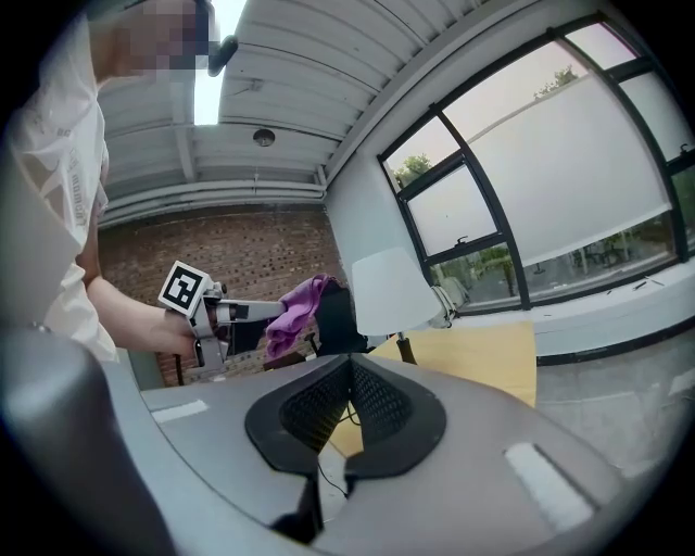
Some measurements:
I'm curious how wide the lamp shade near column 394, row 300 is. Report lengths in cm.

My estimate is 16.5 cm.

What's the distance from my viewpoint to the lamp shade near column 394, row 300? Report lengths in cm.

Depth: 31.9 cm.

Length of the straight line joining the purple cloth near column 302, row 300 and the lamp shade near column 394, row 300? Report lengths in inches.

Somewhere around 7.0 in.

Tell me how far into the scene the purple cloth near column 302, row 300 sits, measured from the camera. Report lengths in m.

Estimated at 0.260 m.

